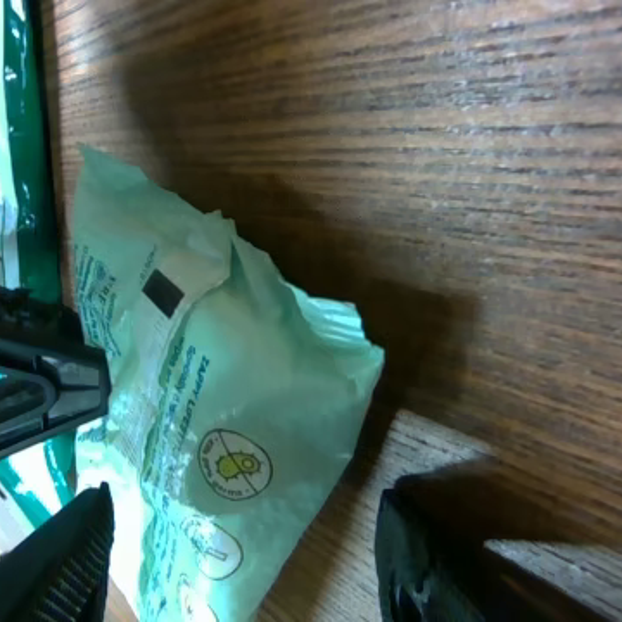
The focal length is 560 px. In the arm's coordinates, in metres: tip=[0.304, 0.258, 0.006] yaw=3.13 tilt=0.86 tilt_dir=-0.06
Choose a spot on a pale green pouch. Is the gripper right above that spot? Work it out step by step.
Pale green pouch: at (244, 361)
Spot straight below the gripper: (243, 515)
Gap right in the image ≈ 0.000 m
Gap up in the image ≈ 0.029 m
Image right, in the arm's axes = (cos(yaw), sin(yaw)) = (cos(3.13), sin(3.13)) = (-1.000, 0.012)
Image up, in the arm's axes = (-sin(yaw), cos(yaw)) = (-0.012, -1.000)
Move = gap right × image right + gap up × image up = 0.000 × (-1.000, 0.012) + 0.029 × (-0.012, -1.000) = (0.000, -0.029) m
New position = tip + move = (0.304, 0.258) + (0.000, -0.029) = (0.304, 0.229) m
Distance to move = √(0.000² + (-0.029)²) = 0.029 m
Lined up (within 0.02 m)? 0.029 ≥ 0.02, so no
